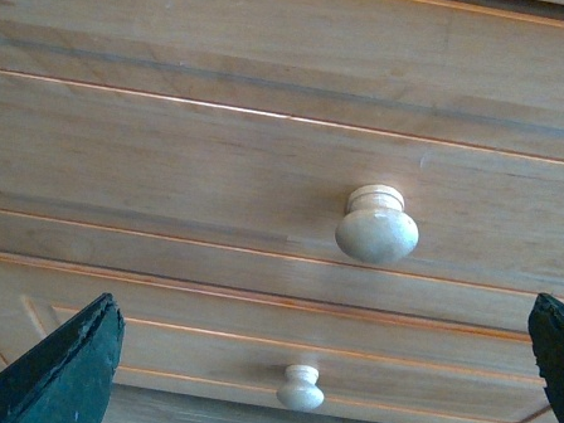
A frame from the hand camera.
[INFO] the surface at (291,310) vs the surface at (200,254) closest: surface at (200,254)
[INFO] the surface at (200,254) to the surface at (170,258) straight line (millimetres): 13
[INFO] the surface at (164,3) camera distance (millimetres): 116
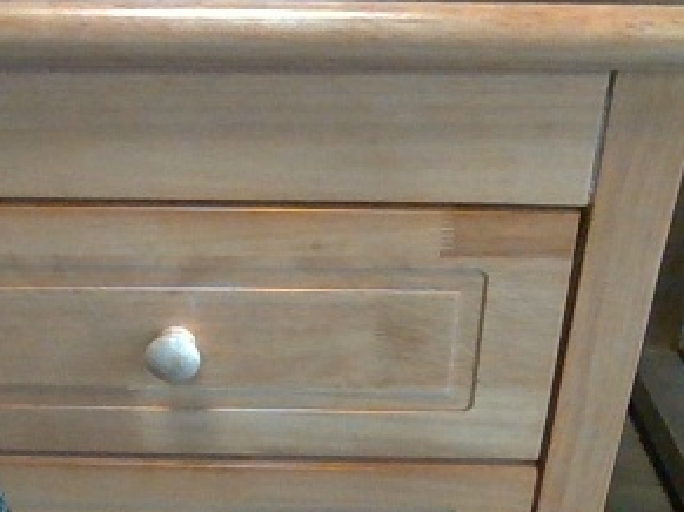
[INFO] the surface at (633,73) vs the surface at (530,419) closest: surface at (633,73)
[INFO] the surface at (64,290) to the surface at (565,52) straight line (millimetres): 245
[INFO] the surface at (278,174) camera distance (millimetres): 413
